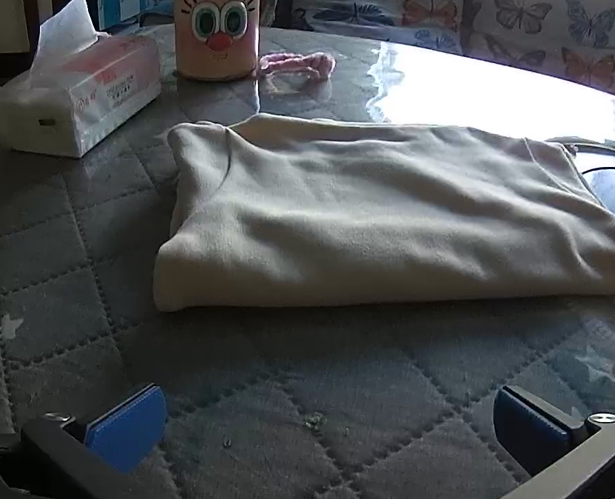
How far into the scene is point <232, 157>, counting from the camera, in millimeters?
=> 298 mm.
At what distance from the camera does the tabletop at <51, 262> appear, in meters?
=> 0.251 m.
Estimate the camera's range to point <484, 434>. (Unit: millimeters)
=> 185 mm.
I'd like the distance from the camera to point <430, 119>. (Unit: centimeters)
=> 42.4 cm.
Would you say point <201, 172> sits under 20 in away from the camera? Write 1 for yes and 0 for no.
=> 1
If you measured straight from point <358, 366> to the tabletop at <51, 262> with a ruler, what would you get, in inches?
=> 6.6 in.
